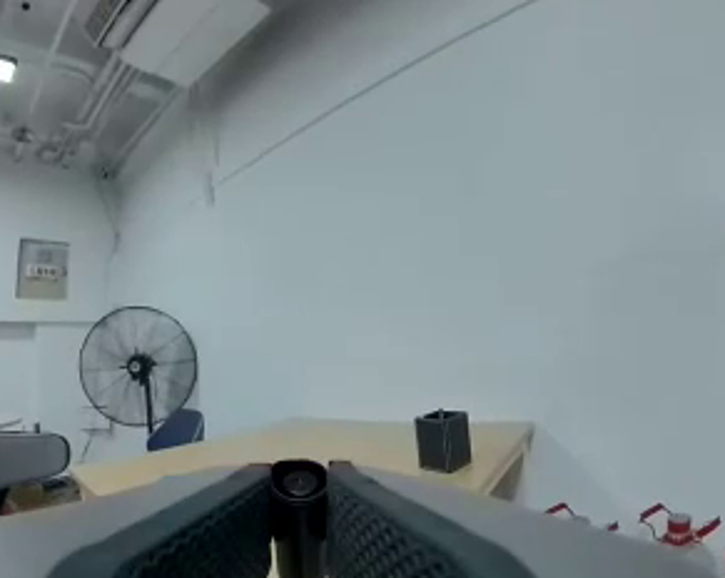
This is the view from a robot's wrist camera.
Query: Find a pen holder and give the pixel.
Result: column 442, row 439
